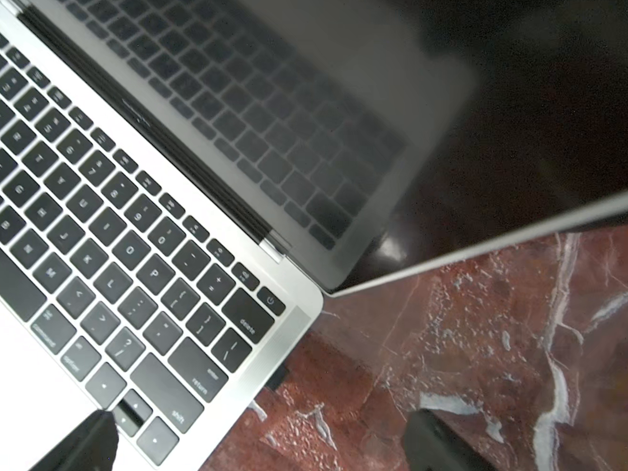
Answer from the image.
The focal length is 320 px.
camera range to the point at (147, 57)	0.14 m
Distance (the point at (147, 57), the point at (491, 296))	0.22 m
the point at (308, 346)–the point at (225, 88) distance	0.13 m
Euclidean distance the point at (218, 69) to the point at (220, 302)	0.11 m
nearer of the point at (225, 88) and the point at (308, 346)	the point at (225, 88)
nearest pick (the point at (218, 69), the point at (220, 302))	the point at (218, 69)
